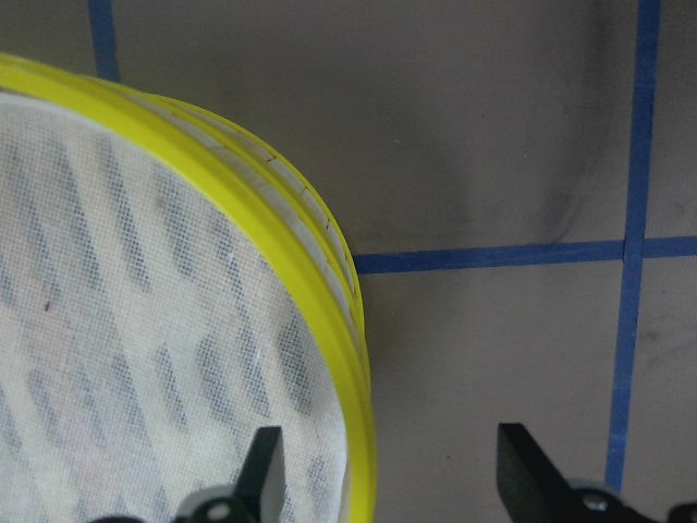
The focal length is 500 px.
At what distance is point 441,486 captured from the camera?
273 mm

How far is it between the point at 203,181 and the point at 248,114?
0.126 m

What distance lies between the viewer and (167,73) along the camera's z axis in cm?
22.2

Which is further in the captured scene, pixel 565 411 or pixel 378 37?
pixel 565 411

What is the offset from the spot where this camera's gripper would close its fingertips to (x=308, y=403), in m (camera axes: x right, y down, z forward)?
(-0.026, -0.012, 0.005)

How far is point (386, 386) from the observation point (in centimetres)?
25.9

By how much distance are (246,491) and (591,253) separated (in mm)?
200

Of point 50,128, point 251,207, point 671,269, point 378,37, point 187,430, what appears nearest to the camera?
point 251,207

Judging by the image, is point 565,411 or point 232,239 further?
point 565,411

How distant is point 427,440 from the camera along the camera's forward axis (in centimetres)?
26.6

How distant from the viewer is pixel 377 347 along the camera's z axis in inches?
10.01

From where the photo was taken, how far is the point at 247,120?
22.8cm

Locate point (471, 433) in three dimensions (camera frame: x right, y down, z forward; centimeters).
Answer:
(6.1, 9.2, 26.6)

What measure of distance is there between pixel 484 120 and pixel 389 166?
1.88 inches

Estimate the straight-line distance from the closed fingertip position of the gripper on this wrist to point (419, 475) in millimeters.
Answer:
127

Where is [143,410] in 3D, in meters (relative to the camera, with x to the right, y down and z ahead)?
(-0.070, 0.050, 0.165)

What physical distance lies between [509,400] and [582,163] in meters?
0.124

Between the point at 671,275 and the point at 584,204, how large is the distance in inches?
2.35

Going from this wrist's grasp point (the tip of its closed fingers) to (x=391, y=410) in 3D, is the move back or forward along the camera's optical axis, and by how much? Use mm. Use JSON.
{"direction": "forward", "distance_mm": 102}

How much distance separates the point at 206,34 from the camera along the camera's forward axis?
21.9 centimetres

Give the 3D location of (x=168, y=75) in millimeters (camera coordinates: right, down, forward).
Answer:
(-83, -81, 222)

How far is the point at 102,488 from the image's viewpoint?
0.560 ft

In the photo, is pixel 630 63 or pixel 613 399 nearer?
pixel 630 63

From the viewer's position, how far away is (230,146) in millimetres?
130

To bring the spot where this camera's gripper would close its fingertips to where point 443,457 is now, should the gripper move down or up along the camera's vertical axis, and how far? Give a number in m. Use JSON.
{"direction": "down", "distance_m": 0.046}

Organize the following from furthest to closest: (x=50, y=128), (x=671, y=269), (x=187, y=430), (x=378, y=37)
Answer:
(x=671, y=269)
(x=378, y=37)
(x=187, y=430)
(x=50, y=128)

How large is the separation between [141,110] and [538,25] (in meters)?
0.183
